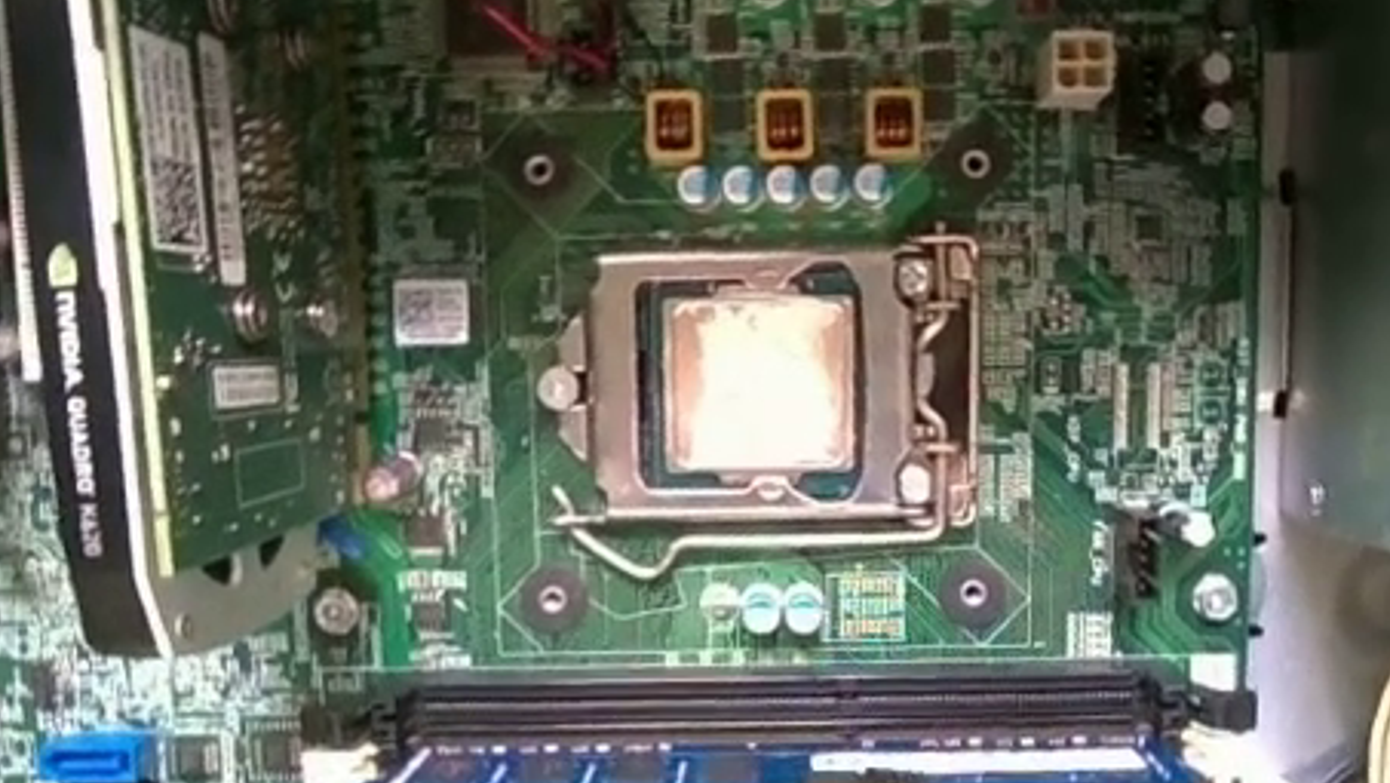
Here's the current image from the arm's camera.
Planning a pinch grasp: is the CPU socket seen at column 734, row 388 narrower than the 9 cm finger gap?
A) No B) Yes
B) Yes
Depth reading at the CPU socket seen at column 734, row 388?
A) 9.9 cm B) 20.8 cm
B) 20.8 cm
The CPU socket seen at column 734, row 388 — real length?
A) 7.3 cm B) 14.8 cm
A) 7.3 cm
